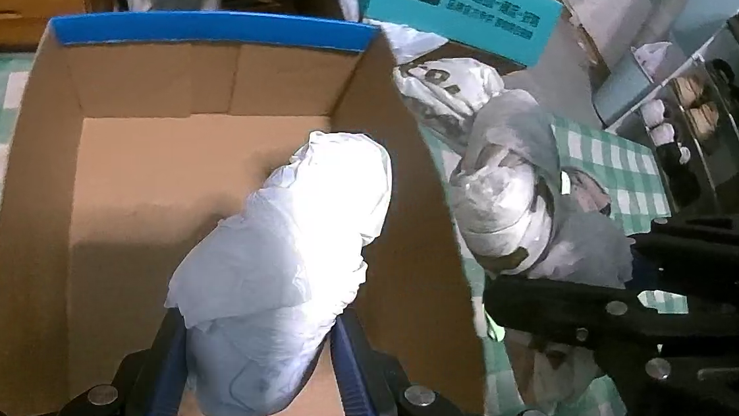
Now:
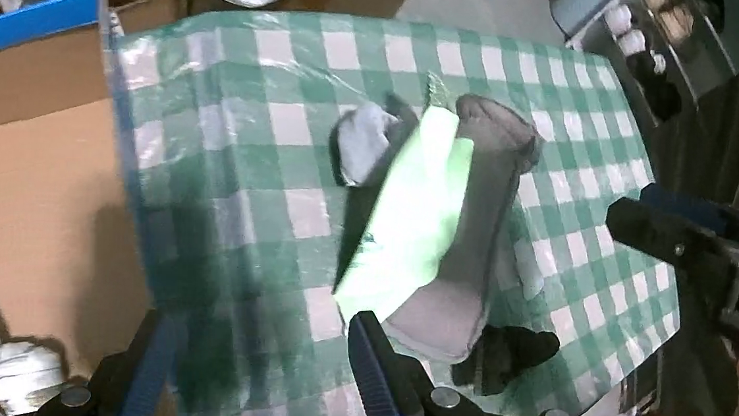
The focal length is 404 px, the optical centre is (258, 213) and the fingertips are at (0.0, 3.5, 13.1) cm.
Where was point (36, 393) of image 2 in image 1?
[293, 384]
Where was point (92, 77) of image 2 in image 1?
[319, 95]
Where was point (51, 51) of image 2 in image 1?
[305, 61]
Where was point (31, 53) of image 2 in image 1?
[289, 57]
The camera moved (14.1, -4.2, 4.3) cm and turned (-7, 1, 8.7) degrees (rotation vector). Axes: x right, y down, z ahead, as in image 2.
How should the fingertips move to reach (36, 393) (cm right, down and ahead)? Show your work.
In image 1: (293, 384)
Lens distortion: too large to triangulate
Depth ~ 18.9 cm
Right of the camera ~ -12.7 cm
Down from the camera ~ 10.3 cm
From the fingertips = (right, down, depth) - fingertips = (-12.7, 10.3, 18.9) - (0.0, 3.5, 13.1) = (-12.7, 6.8, 5.8) cm
If I closed now, would that point be between the fingertips? no
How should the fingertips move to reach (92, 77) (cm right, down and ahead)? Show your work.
In image 1: (319, 95)
Lens distortion: too large to triangulate
Depth ~ 25.6 cm
Right of the camera ~ -11.7 cm
Down from the camera ~ -9.6 cm
From the fingertips = (right, down, depth) - fingertips = (-11.7, -9.6, 25.6) - (0.0, 3.5, 13.1) = (-11.7, -13.1, 12.5) cm
If I closed now, would that point be between the fingertips? no
